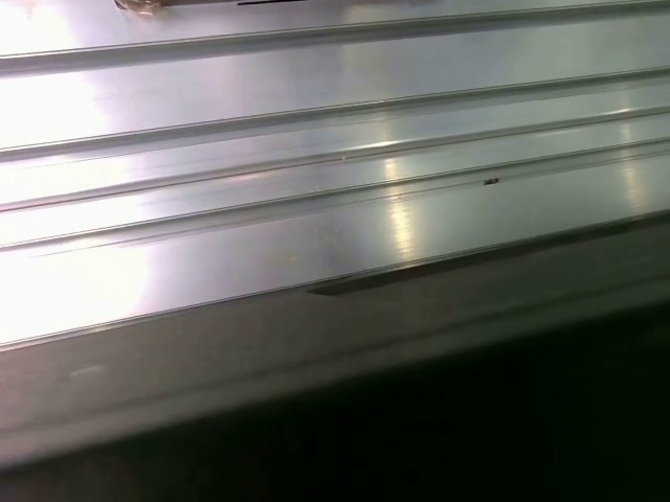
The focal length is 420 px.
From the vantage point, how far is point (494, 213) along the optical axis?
0.729 feet

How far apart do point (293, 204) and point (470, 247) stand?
0.314 feet

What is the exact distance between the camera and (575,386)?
3.42 inches

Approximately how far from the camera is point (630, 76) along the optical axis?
0.767ft

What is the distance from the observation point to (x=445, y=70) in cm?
21.0

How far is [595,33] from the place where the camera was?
0.740ft

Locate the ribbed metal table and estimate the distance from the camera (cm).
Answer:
(315, 157), 20.2 cm

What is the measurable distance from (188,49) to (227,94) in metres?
0.026

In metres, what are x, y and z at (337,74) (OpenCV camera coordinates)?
(0.002, -0.087, 0.200)

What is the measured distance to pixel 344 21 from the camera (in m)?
0.198

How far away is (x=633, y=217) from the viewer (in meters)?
0.238

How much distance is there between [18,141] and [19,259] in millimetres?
51

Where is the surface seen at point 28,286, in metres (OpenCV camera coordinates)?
(-0.136, 0.014, 0.183)

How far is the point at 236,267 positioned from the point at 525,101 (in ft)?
0.575

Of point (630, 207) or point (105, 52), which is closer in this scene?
point (105, 52)

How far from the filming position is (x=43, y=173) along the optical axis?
17.8 centimetres

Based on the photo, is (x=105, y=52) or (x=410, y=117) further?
(x=410, y=117)
